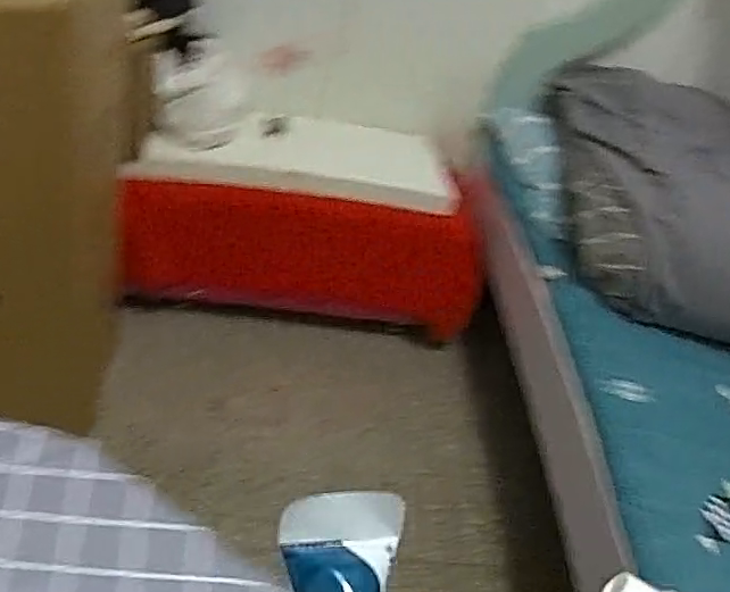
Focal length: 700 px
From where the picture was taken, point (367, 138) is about 64.4 in away.
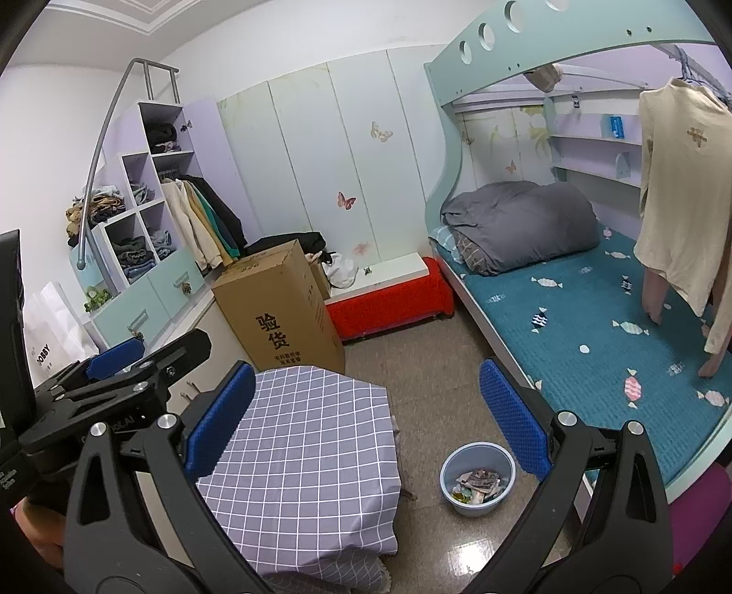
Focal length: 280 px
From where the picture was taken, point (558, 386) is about 27.2 in away.
